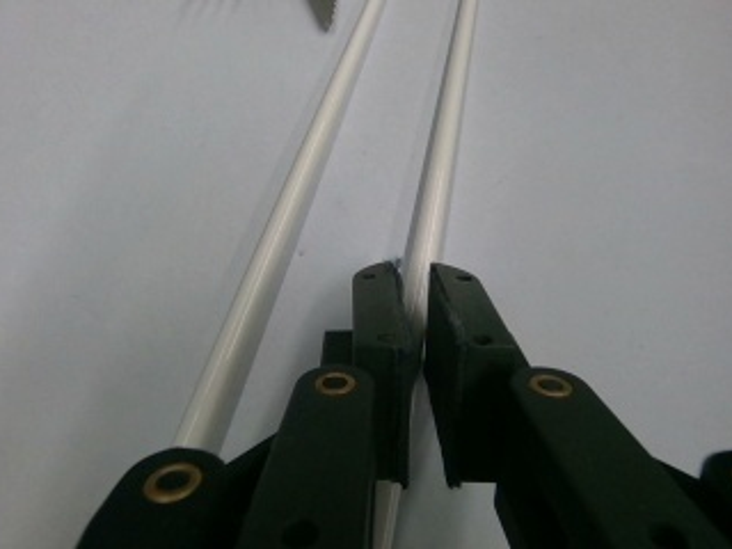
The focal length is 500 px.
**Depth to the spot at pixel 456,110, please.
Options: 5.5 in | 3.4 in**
5.5 in

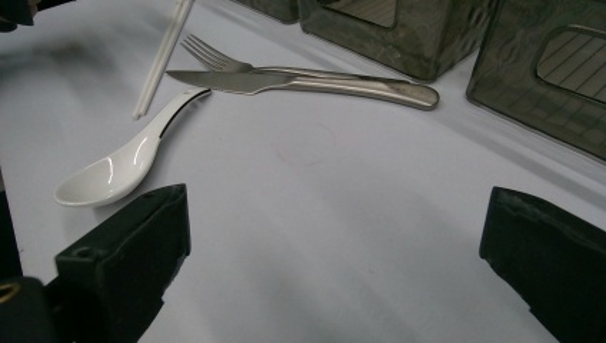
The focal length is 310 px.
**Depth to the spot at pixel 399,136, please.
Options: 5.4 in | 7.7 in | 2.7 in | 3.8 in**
7.7 in

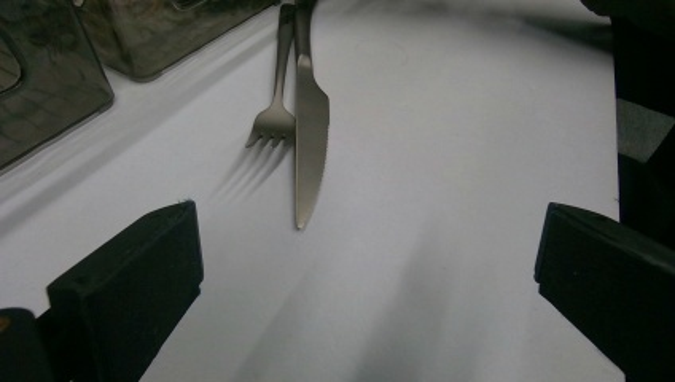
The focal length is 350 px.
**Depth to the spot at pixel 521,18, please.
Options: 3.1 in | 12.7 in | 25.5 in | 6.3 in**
12.7 in

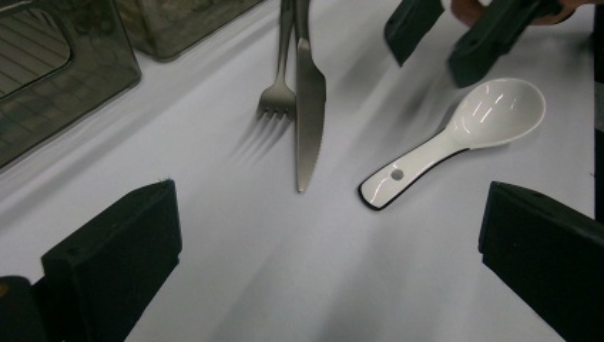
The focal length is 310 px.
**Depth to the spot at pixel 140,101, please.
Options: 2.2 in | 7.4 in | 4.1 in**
7.4 in

